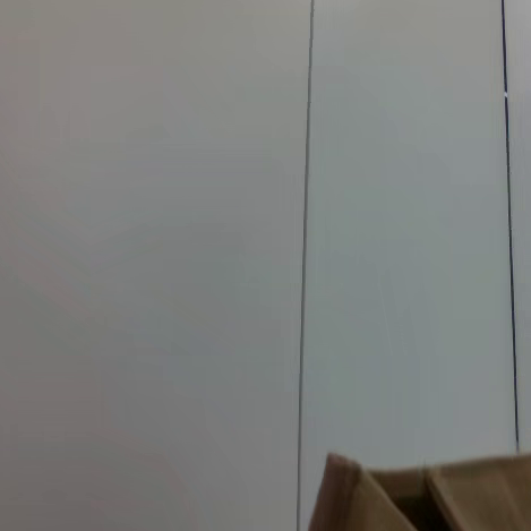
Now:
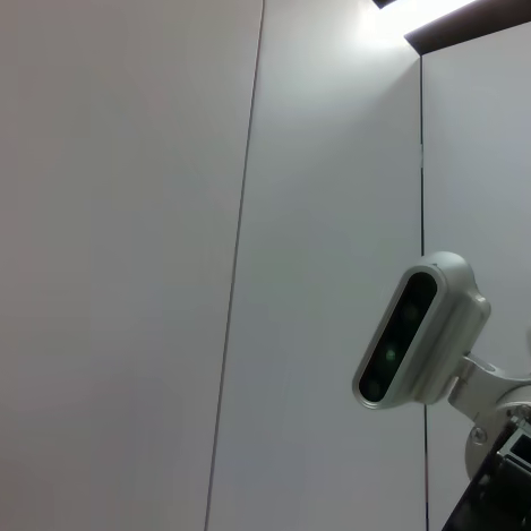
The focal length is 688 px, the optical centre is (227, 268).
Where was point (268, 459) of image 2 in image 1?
[357, 287]
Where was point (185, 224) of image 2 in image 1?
[258, 53]
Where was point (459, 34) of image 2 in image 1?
out of view
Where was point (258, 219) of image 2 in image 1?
[333, 41]
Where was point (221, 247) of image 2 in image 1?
[296, 75]
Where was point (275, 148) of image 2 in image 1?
out of view
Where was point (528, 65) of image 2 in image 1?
out of view
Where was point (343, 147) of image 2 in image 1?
out of view
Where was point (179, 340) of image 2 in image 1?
[263, 175]
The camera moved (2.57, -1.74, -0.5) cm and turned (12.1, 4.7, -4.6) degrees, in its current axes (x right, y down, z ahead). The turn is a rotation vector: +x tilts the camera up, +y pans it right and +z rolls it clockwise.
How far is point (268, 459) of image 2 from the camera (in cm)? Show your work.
In image 1: (357, 287)
Lens distortion: small
Without the rotation = (357, 287) rotated by (-12.1, -4.7, 4.6) degrees = (294, 443)
Disparity in x = 294 - 268 = 26 px
Pixels from centre = 294 - 227 = 67 px
Depth = (focal length * move right - pixels from centre * move ahead) / disparity = (688 * 2.57 - 67 * (-0.5)) / 26 = (1768.16 - (-33.5)) / 26 = 1801.66 / 26 = 69.3 cm
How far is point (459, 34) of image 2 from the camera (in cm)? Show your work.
In image 1: out of view, so can't triangulate
Estimated depth ≈ 294.4 cm
